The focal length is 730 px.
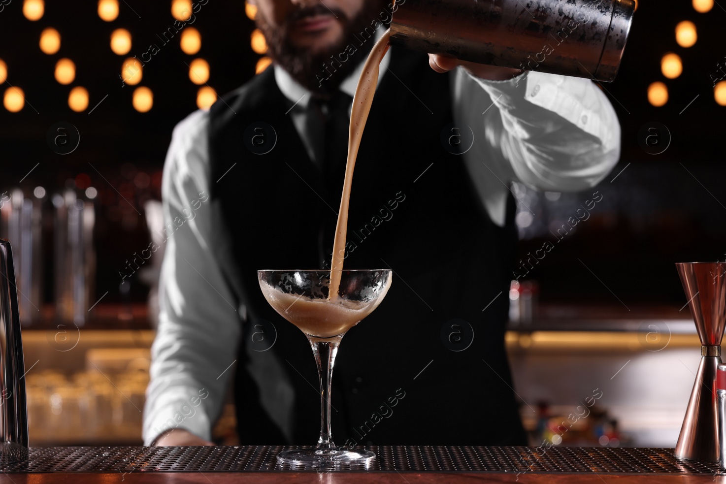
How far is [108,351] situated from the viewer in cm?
329

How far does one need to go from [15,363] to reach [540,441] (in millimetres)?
2417

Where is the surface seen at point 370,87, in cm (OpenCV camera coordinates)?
(1, -25, 119)

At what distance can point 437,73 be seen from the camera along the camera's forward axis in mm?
1848

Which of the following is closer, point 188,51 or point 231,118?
point 231,118

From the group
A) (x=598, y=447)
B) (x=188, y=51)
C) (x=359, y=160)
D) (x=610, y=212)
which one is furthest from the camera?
(x=610, y=212)

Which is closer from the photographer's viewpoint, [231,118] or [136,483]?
[136,483]

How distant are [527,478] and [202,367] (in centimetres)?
100

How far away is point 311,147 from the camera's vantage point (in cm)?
185

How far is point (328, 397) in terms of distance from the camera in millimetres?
955

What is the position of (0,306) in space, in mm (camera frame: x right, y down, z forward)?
(-469, 83, 943)

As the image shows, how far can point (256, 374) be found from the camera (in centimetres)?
182

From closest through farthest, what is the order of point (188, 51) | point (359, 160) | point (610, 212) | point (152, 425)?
point (152, 425)
point (359, 160)
point (188, 51)
point (610, 212)

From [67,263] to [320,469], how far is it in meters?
2.36

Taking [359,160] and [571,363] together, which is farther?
[571,363]

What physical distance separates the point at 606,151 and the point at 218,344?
988 millimetres

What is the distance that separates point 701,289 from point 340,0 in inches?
51.3

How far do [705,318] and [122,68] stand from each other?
269cm

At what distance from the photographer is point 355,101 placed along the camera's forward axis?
3.92 feet

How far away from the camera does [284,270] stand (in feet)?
3.14

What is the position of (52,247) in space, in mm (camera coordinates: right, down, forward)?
(-1525, 29, 3583)

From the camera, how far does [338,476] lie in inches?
34.2

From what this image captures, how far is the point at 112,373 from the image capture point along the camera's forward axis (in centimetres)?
328
